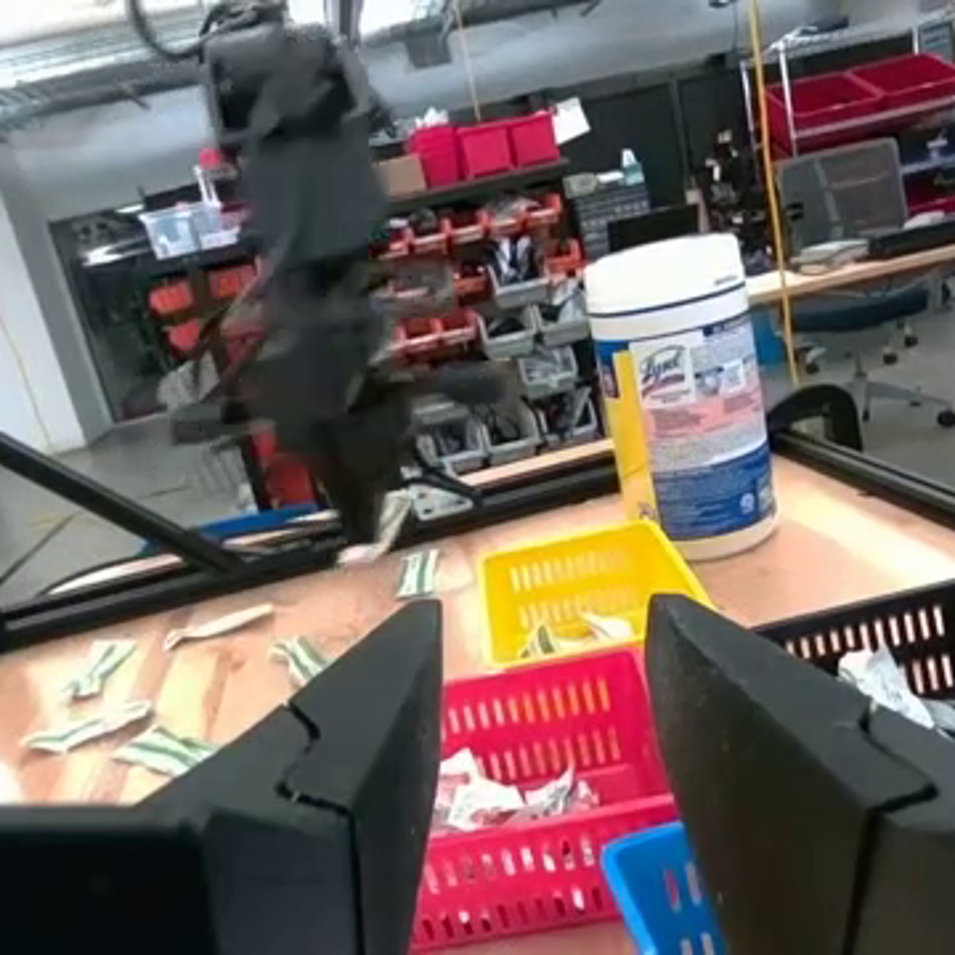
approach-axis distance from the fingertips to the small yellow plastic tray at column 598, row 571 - 382mm
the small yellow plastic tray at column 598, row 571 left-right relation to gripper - right
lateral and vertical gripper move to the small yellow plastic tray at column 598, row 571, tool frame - 75mm right / 181mm down
